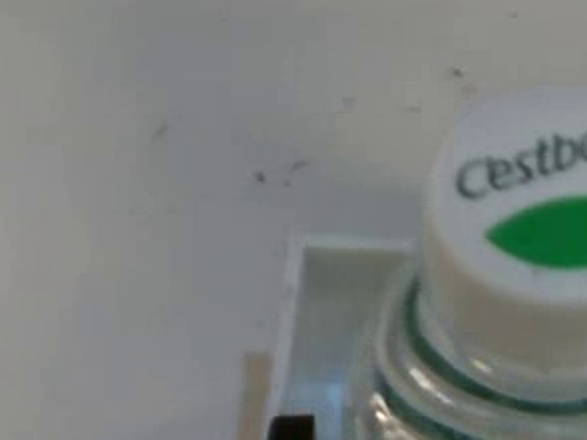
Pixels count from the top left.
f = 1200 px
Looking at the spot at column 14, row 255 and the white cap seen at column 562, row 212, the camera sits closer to the white cap seen at column 562, row 212.
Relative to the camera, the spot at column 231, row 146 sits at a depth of 37.9 cm.
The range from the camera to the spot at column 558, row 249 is 13.3 cm.
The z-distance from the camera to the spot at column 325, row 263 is 27.0 cm.
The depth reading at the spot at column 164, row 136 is 38.4 cm.
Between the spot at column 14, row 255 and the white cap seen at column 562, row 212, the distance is 25.9 cm.
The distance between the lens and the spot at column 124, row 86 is 39.6 cm.
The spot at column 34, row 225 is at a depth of 37.2 cm.
